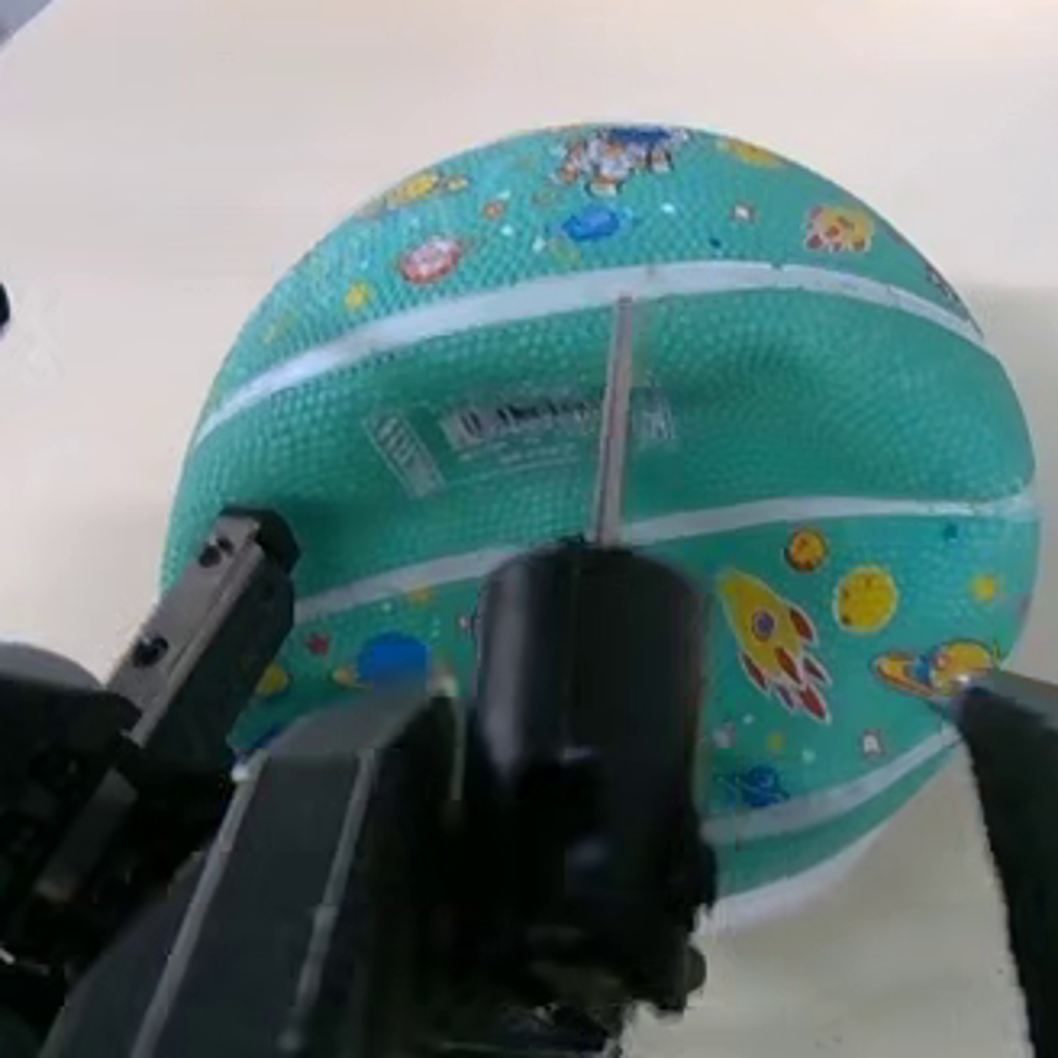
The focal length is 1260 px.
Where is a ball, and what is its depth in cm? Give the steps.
Location: (827, 466)
Edge pixels: (229, 354), (1019, 626)
Size in pixels = √((1019 − 229)² + (626 − 354)²) = 836 px
Physical size ≈ 15.9 cm
Distance from the camera = focal length × physical size / size in pixels = 1260 × 15.9 / 836 = 24.0 cm
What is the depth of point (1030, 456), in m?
0.220
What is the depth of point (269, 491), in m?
0.234
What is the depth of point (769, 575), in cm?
23.0
